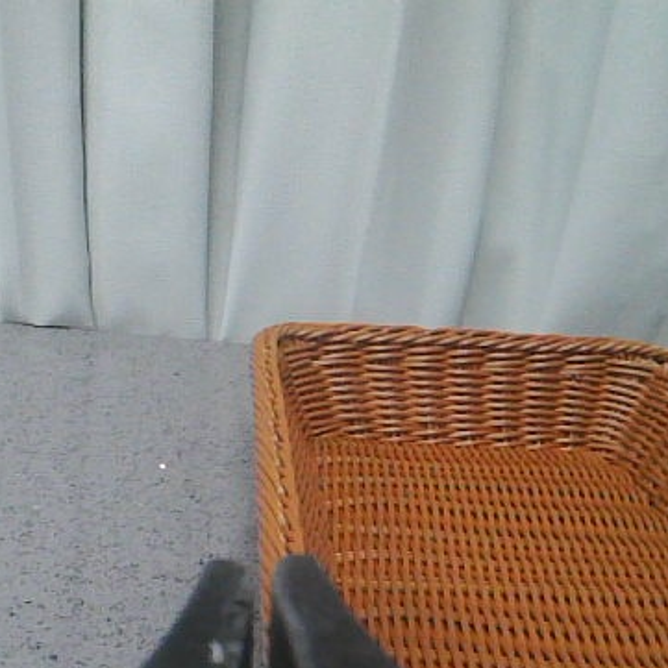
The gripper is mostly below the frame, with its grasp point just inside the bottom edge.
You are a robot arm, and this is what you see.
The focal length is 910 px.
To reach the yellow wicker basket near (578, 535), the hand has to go right.
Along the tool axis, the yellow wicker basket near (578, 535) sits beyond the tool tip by 27.3cm.
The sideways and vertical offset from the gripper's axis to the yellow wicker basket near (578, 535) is 15.0cm to the right and 13.1cm down.
